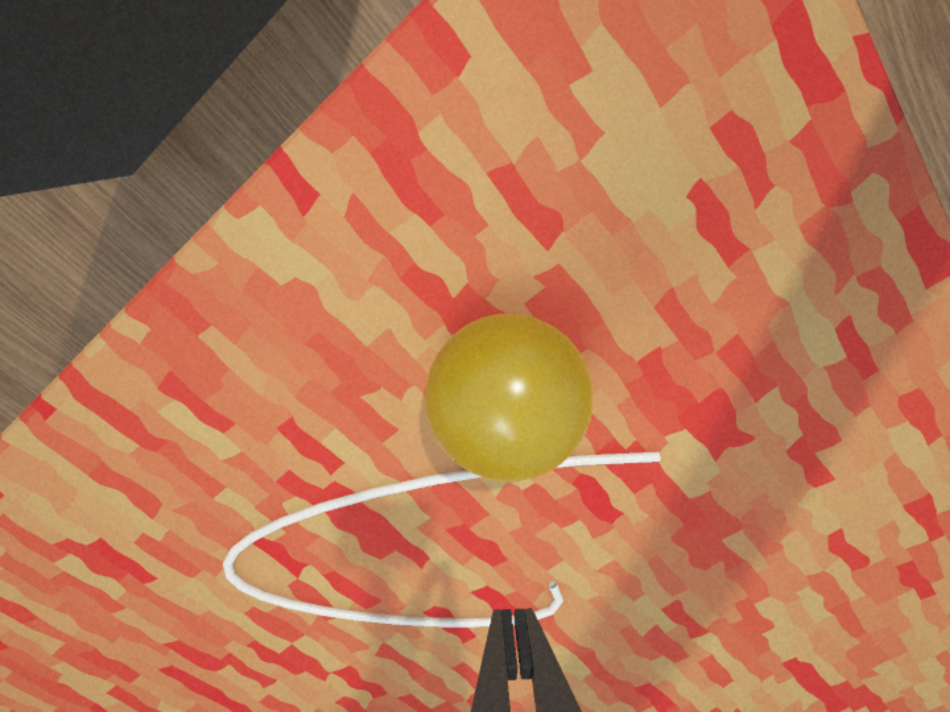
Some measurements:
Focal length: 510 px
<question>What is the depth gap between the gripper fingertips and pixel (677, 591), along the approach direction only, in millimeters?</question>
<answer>About 138 millimeters.</answer>
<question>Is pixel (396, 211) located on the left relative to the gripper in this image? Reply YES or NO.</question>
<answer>YES.</answer>
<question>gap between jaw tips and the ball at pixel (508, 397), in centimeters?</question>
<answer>About 7.3 centimeters.</answer>
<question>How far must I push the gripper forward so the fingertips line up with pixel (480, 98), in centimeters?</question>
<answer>About 13.2 centimeters.</answer>
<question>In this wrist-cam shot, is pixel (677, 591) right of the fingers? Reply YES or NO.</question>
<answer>YES.</answer>
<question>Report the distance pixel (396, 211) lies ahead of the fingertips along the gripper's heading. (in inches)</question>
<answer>About 5.2 inches.</answer>
